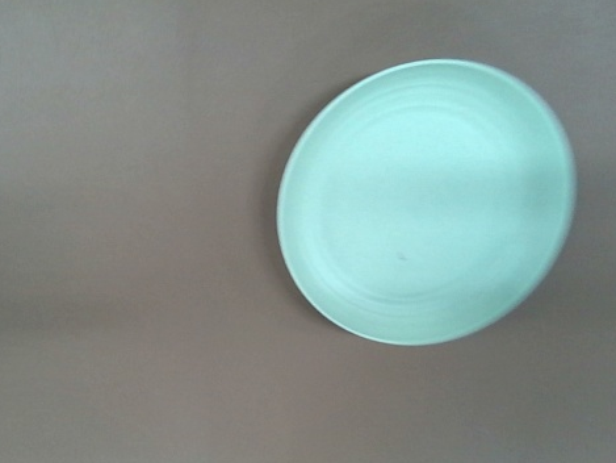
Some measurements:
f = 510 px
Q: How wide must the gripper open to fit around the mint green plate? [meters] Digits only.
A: 0.225
